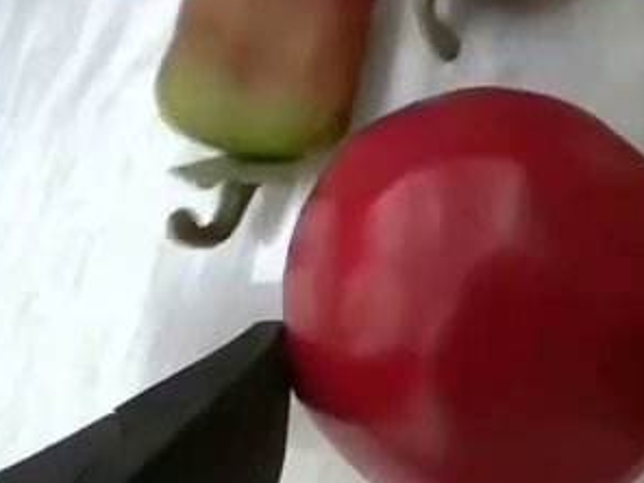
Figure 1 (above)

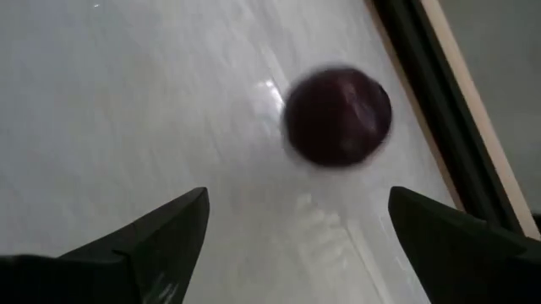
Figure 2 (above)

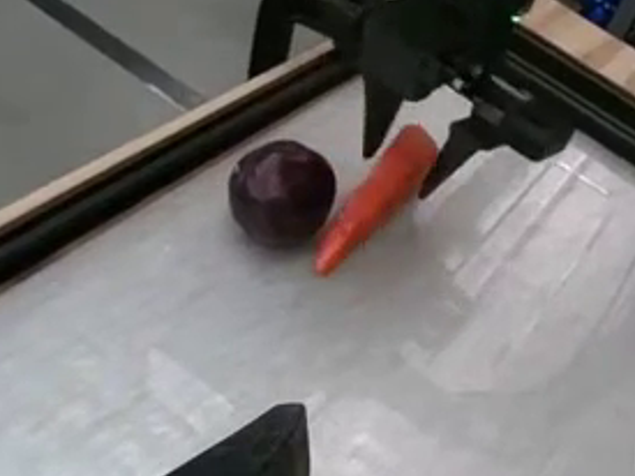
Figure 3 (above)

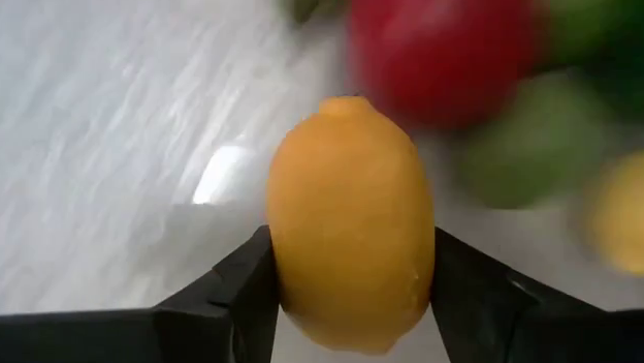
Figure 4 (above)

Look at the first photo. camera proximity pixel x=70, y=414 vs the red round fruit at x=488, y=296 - The red round fruit at x=488, y=296
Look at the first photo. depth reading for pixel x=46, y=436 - 6 inches
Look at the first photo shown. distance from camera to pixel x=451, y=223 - 3 inches
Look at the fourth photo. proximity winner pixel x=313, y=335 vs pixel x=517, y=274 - Pixel x=517, y=274
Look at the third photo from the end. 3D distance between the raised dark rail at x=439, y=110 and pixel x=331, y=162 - 4 inches
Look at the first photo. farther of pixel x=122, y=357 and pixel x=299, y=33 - Pixel x=122, y=357
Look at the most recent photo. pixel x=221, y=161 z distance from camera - 6 inches
